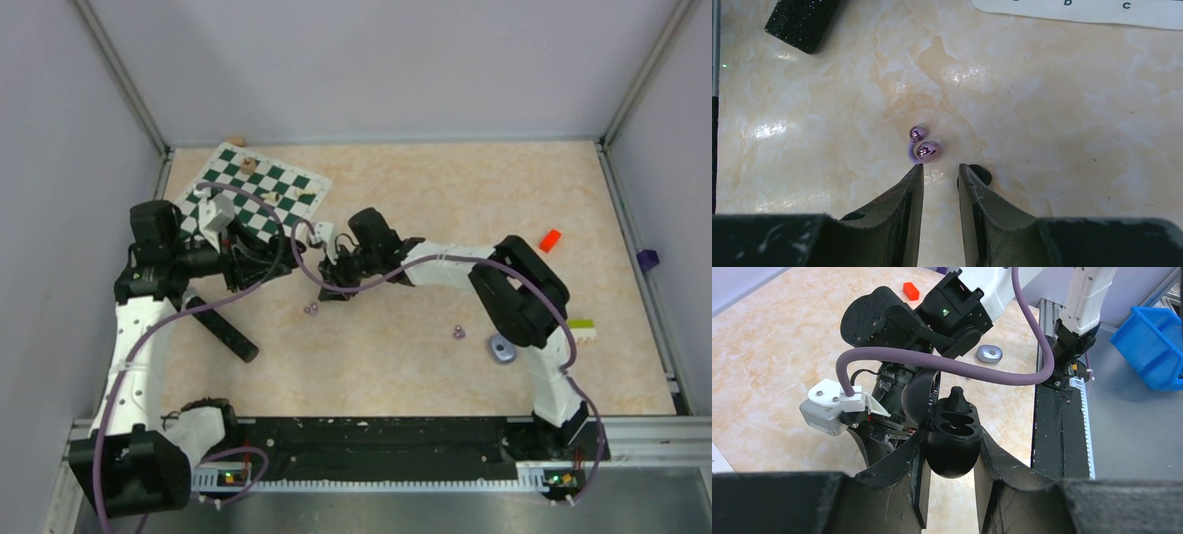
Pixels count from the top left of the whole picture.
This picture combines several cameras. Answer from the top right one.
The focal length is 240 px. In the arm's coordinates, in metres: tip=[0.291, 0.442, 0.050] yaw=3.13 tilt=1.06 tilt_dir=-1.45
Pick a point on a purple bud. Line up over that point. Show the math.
Purple bud: pixel (926, 150)
Where the gripper would land: (951, 169)
Gap right in the picture ≈ -0.015 m
Gap up in the picture ≈ 0.013 m
Picture right, in the arm's axes = (cos(yaw), sin(yaw)) = (cos(3.13), sin(3.13)) = (-1.000, 0.012)
Picture up, in the arm's axes = (-sin(yaw), cos(yaw)) = (-0.012, -1.000)
Move = gap right * picture right + gap up * picture up = -0.015 * (-1.000, 0.012) + 0.013 * (-0.012, -1.000) = (0.015, -0.013) m
Target = tip + move = (0.291, 0.442) + (0.015, -0.013) = (0.306, 0.429) m
Distance to move = sqrt(0.015^2 + (-0.013)^2) = 0.01985 m
Lined up before the move (within 0.02 m)? 0.01985 < 0.02, so yes
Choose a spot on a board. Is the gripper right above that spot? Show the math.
Board: pixel (1101, 14)
Where the gripper would land: (951, 169)
Gap right in the picture ≈ 0.109 m
Gap up in the picture ≈ 0.107 m
Picture right, in the arm's axes = (cos(yaw), sin(yaw)) = (cos(3.13), sin(3.13)) = (-1.000, 0.012)
Picture up, in the arm's axes = (-sin(yaw), cos(yaw)) = (-0.012, -1.000)
Move = gap right * picture right + gap up * picture up = 0.109 * (-1.000, 0.012) + 0.107 * (-0.012, -1.000) = (-0.110, -0.106) m
Target = tip + move = (0.291, 0.442) + (-0.110, -0.106) = (0.181, 0.336) m
Distance to move = sqrt((-0.110)^2 + (-0.106)^2) = 0.153 m
Lined up (within 0.02 m)? 0.153 >= 0.02, so no
